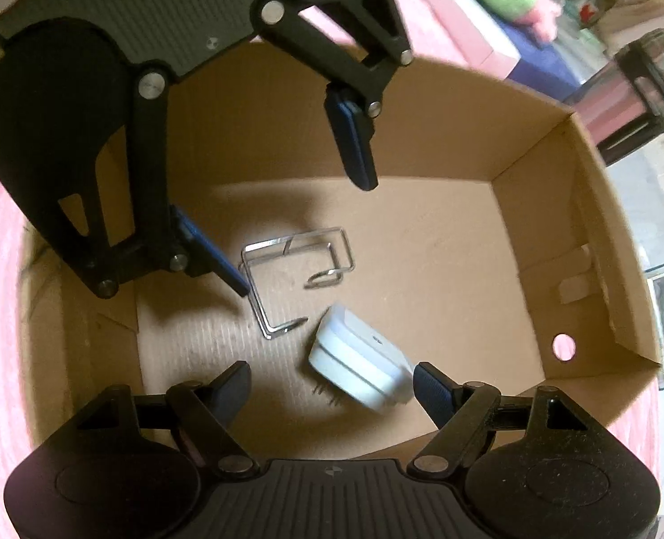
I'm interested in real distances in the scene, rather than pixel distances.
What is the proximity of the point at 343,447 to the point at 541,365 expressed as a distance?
187 millimetres

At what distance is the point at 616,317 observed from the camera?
0.556ft

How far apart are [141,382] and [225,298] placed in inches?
2.85

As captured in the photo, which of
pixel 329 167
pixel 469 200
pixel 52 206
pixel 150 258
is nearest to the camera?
pixel 52 206

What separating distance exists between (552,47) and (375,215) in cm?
59.3

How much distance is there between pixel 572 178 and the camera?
0.200 meters

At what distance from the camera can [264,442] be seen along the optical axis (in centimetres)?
17.3

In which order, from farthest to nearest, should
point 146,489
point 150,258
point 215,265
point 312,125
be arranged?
1. point 312,125
2. point 215,265
3. point 150,258
4. point 146,489

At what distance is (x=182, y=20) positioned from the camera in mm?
64

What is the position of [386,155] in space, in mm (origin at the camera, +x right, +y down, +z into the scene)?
(40, -84, 236)

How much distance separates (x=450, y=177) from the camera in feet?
0.904

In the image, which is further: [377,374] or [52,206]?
[377,374]

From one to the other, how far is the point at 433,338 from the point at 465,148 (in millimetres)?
150

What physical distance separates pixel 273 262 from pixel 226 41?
14.6cm

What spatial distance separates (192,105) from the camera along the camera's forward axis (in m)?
0.152

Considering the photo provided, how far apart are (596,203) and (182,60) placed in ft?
0.832

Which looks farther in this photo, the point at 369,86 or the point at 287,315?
the point at 287,315

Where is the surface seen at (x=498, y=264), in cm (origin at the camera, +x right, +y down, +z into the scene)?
(14.2, -0.6, 26.3)

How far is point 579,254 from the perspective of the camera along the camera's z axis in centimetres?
20.1

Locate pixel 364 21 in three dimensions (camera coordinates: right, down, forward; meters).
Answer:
(0.012, -0.095, 0.102)

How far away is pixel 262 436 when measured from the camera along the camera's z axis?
0.571 ft

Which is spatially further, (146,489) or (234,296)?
(234,296)

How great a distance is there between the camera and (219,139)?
0.596ft
